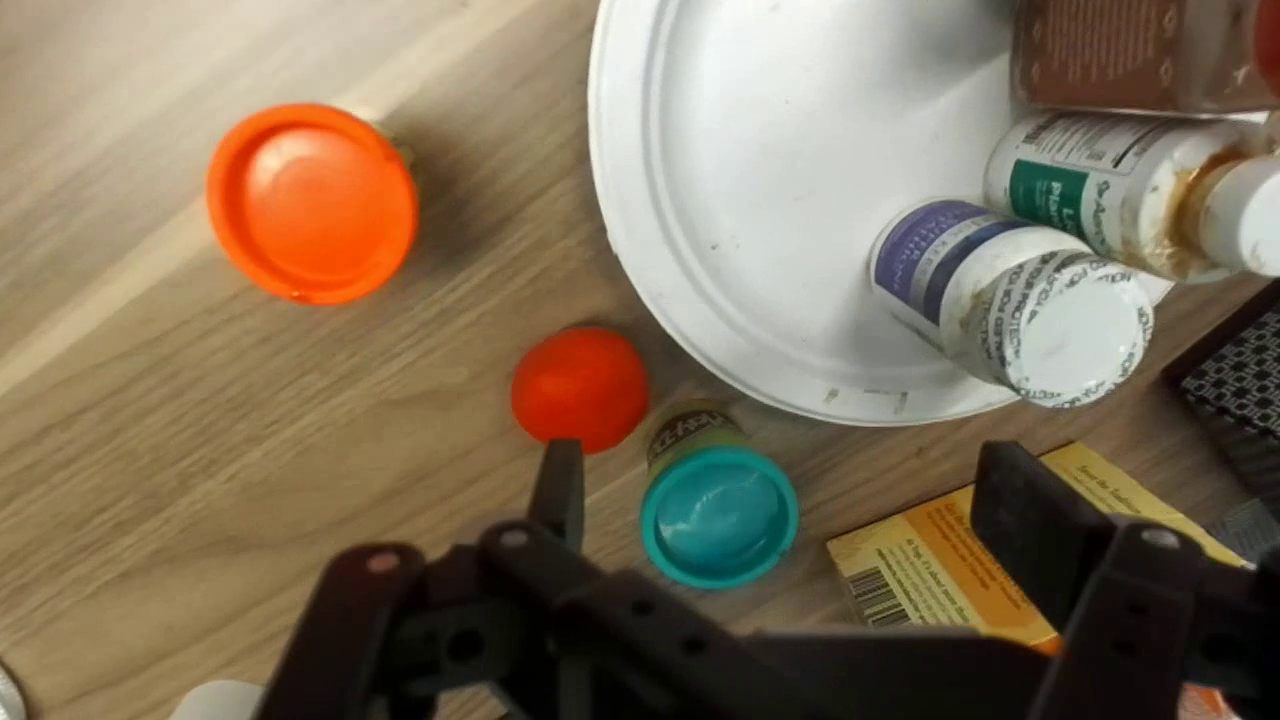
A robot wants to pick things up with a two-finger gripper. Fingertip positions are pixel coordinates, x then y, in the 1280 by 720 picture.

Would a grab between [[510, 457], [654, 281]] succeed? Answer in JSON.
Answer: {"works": true}

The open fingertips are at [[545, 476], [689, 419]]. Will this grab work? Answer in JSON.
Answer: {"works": false, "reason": "slips"}

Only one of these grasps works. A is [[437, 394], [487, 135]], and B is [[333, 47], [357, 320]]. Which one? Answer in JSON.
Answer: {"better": "B", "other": "slips"}

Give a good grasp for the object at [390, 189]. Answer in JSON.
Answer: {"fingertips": [[270, 68], [412, 299]]}

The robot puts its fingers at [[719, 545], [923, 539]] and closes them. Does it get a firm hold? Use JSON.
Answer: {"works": false, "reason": "finger_hits_object"}

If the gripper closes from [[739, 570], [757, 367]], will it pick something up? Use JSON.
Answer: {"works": true}

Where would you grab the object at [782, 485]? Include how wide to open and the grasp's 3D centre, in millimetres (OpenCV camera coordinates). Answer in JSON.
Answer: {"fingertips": [[606, 506], [802, 444]], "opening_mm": 72, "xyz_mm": [21, 39, 258]}

